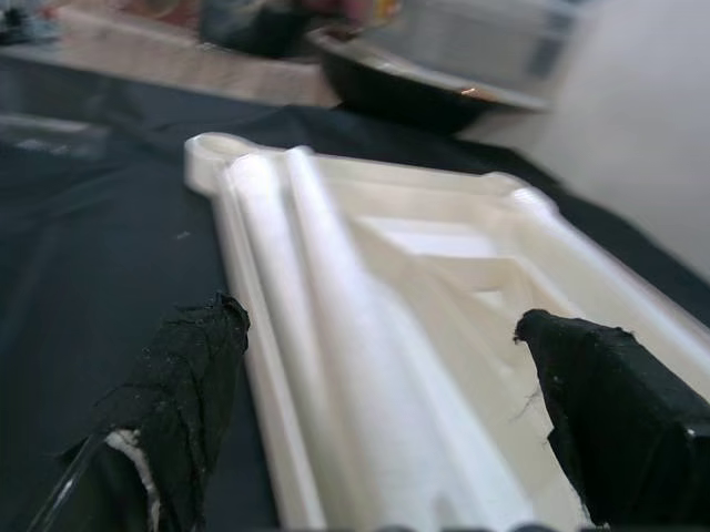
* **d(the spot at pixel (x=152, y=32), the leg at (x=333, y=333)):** 875 mm
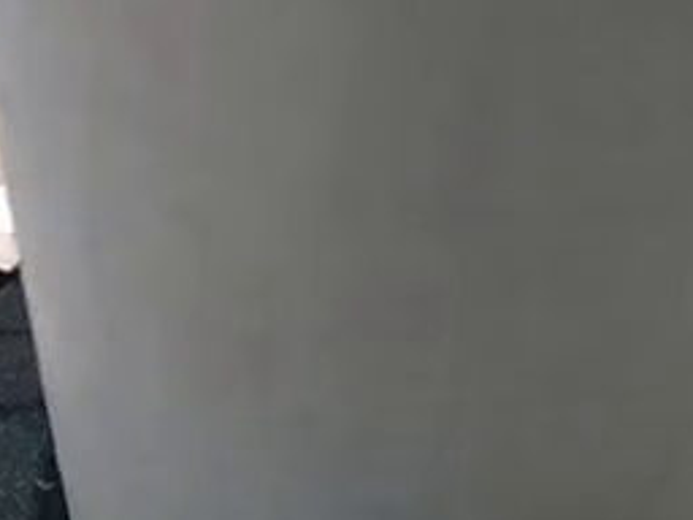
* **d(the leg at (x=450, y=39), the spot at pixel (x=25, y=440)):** 38 mm
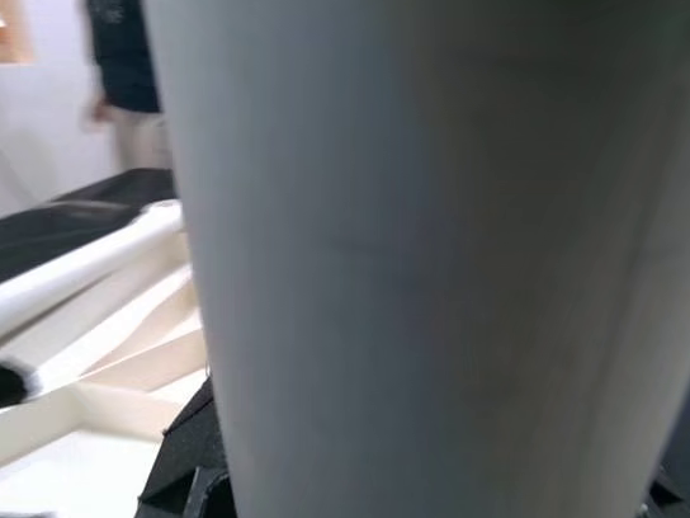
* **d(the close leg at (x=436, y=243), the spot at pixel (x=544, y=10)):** 19 mm
